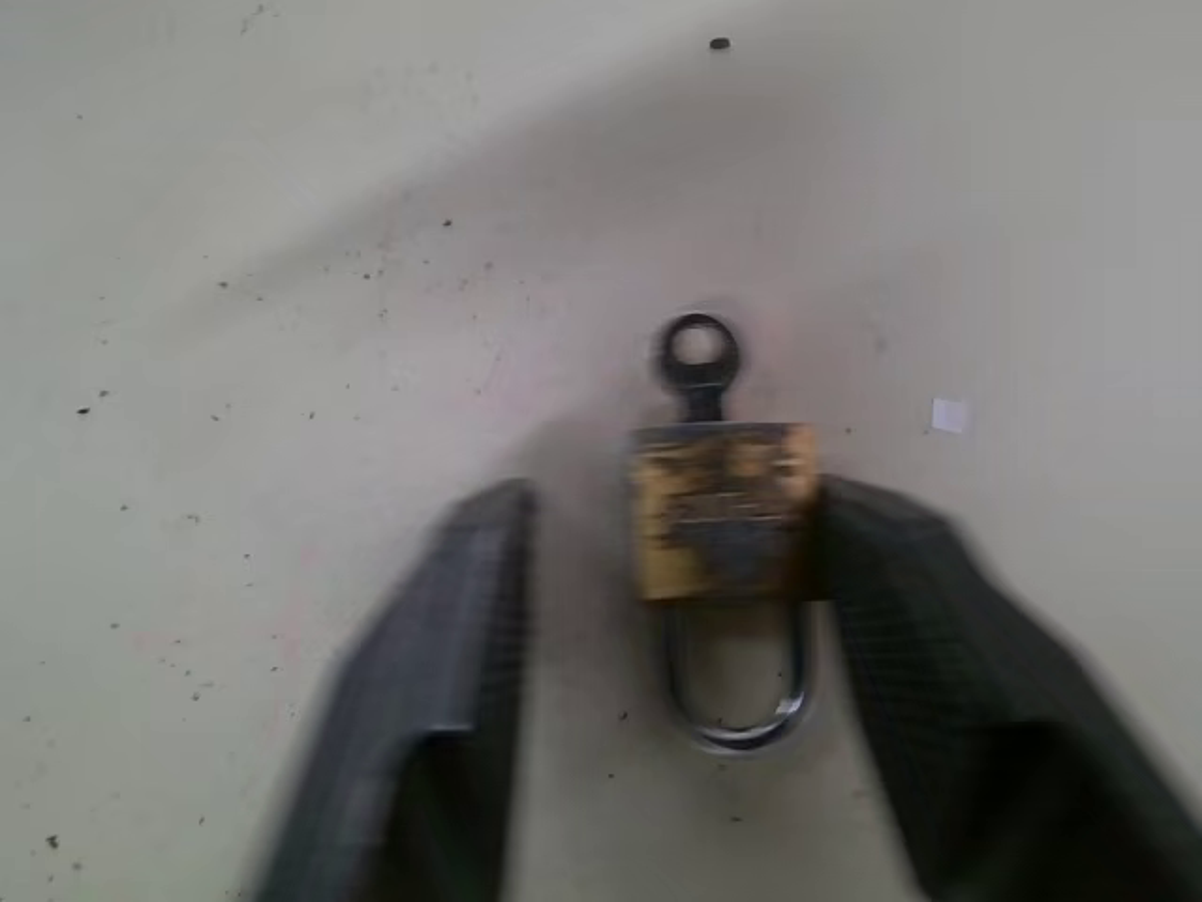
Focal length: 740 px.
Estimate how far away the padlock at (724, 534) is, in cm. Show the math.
Actual size ≈ 5.9 cm
Edge pixels: (724, 324), (724, 752)
Apparent size = 752 - 324 = 428 px
Depth = focal length · actual size / apparent size = 740 · 5.9 / 428 = 10.2 cm
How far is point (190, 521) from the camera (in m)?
0.11
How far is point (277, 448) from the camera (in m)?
0.11
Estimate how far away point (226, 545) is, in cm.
10.8
